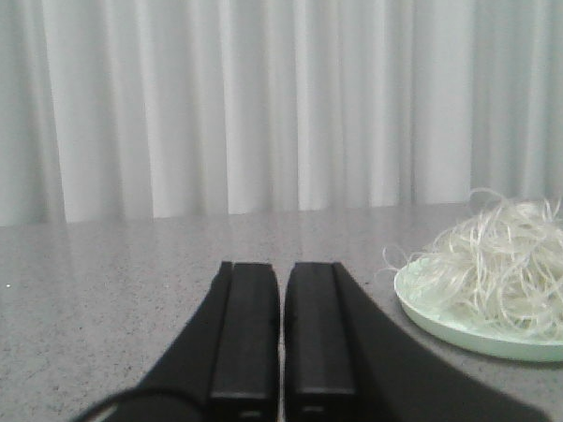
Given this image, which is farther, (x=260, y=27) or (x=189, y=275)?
(x=260, y=27)

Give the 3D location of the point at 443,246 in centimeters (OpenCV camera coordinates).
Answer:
(14.5, 3.2, 41.5)

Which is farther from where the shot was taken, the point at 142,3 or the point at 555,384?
the point at 142,3

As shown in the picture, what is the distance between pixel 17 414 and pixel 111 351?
0.082 metres

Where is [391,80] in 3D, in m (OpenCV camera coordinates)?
(0.186, -0.222, 0.770)

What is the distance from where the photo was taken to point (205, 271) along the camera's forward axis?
1.786ft

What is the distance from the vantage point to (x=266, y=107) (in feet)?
2.622

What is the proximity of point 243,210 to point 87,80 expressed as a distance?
34.7 centimetres

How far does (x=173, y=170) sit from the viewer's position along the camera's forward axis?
0.816 meters

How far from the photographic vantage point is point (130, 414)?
63 millimetres

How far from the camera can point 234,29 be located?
74.6cm

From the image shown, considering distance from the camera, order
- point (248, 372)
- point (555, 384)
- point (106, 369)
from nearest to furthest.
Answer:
point (248, 372)
point (555, 384)
point (106, 369)

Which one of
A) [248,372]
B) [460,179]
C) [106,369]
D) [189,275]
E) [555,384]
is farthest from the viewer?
[460,179]

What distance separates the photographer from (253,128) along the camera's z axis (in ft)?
2.626

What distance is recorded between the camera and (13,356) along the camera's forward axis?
379 mm

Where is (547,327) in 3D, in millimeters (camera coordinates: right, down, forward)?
(188, 82, 331)

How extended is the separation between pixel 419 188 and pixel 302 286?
77.8 centimetres

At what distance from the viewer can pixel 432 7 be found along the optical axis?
2.466 ft

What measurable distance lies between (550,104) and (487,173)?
0.155 metres

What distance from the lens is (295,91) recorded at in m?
0.780

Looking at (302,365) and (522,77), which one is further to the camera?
(522,77)

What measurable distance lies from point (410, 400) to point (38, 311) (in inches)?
18.89

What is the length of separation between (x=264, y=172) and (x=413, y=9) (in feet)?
1.222
